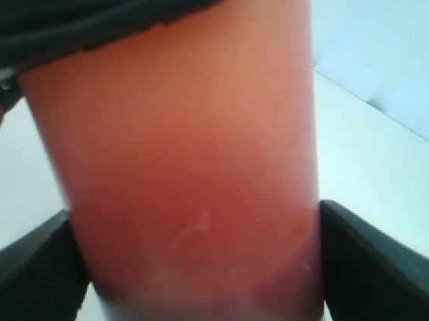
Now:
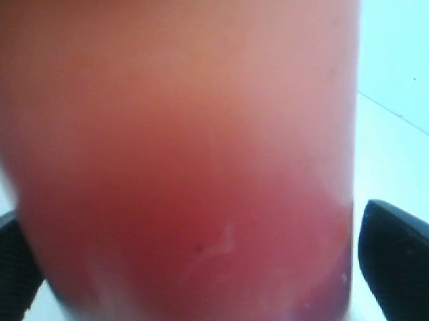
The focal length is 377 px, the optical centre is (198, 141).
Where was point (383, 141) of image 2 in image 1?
[419, 166]
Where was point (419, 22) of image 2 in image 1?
out of view
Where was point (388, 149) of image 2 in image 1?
[424, 175]
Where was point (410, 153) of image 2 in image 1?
out of view
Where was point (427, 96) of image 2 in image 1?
out of view
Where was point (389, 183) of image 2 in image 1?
[423, 209]
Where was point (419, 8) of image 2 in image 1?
out of view
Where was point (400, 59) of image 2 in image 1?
out of view
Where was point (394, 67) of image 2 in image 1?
out of view
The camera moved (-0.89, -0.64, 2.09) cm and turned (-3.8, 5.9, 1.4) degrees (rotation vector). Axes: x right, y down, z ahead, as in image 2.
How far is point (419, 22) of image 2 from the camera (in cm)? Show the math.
Same point in image 1: out of view, so can't triangulate
Depth by eye ≈ 44.3 cm
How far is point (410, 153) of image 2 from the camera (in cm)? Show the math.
Same point in image 1: out of view, so can't triangulate
Depth by eye ≈ 45.9 cm
